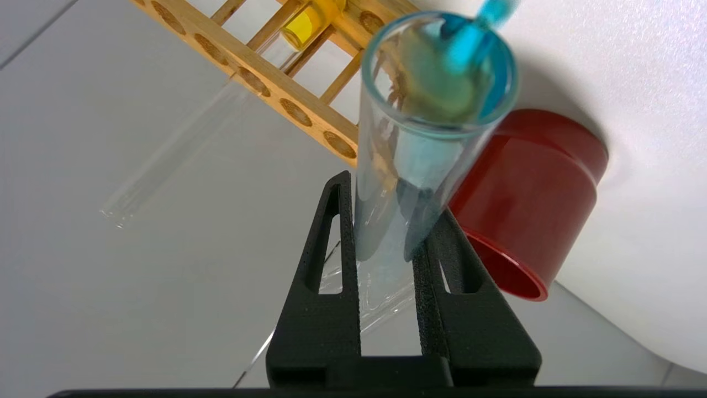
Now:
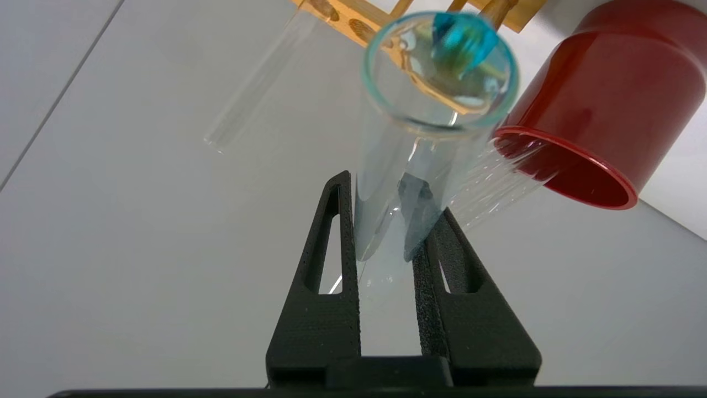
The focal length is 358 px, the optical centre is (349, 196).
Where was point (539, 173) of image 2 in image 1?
hidden
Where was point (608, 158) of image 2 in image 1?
[519, 255]
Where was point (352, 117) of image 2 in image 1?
[283, 181]
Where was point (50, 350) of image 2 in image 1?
out of view
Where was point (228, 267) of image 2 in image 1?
[127, 341]
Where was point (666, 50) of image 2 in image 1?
[563, 159]
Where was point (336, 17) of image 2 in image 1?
[267, 94]
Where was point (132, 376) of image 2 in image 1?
out of view
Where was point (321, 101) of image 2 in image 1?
[253, 163]
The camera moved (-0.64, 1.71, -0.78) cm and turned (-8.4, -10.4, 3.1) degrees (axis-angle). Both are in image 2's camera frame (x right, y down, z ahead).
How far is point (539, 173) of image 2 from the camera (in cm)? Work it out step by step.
Match in image 1: hidden, so can't triangulate
Depth: about 23.8 cm
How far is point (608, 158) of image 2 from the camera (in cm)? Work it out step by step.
Match in image 1: (519, 255)
Lens distortion: small
Corrected for the turn = (519, 255) rotated by (8.4, 10.4, -3.1) degrees = (606, 193)
Disparity in y = 193 - 158 = 35 px
Pixels from centre = 193 - 196 = -3 px
Depth = (focal length * move down - pixels from centre * move ahead) / disparity = (358 * 1.71 - (-3) * (-0.78)) / 35 = (612.18 - 2.34) / 35 = 609.84 / 35 = 17.4 cm
